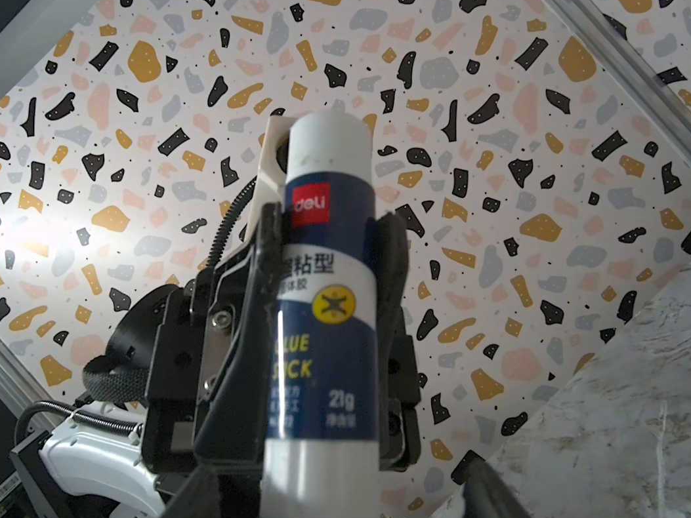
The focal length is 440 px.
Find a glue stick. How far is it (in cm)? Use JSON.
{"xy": [319, 484], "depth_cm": 8.7}
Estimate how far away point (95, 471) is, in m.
0.345
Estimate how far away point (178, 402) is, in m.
0.158
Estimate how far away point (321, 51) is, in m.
0.737
